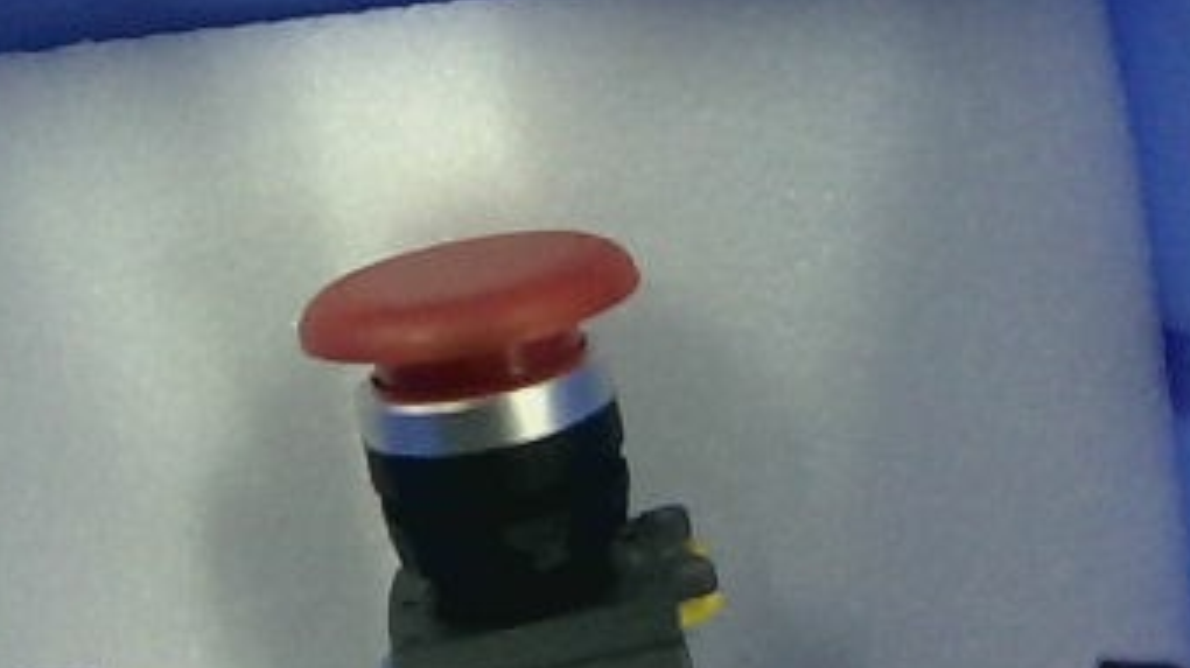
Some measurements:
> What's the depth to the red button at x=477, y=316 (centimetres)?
17.4 cm.
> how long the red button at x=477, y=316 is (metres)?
0.038 m.
